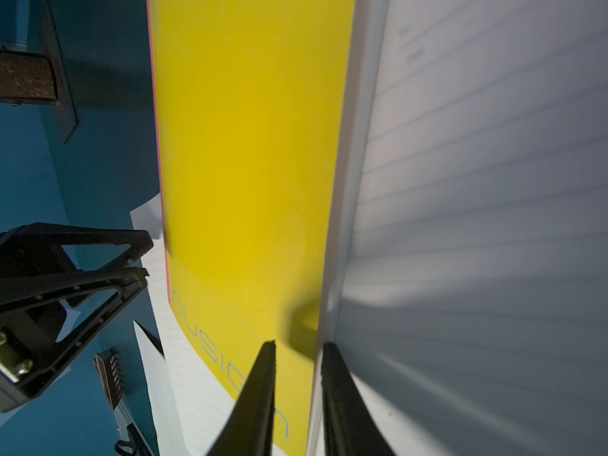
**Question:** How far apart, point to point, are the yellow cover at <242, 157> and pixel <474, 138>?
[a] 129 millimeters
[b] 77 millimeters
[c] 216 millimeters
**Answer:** b

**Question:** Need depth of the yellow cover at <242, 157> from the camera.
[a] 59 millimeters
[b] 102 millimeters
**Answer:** b

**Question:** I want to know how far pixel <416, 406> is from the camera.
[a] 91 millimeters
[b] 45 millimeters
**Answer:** a

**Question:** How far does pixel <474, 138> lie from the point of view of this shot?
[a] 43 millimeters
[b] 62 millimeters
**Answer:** b

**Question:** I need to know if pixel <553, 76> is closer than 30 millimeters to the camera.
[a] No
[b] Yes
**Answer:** a

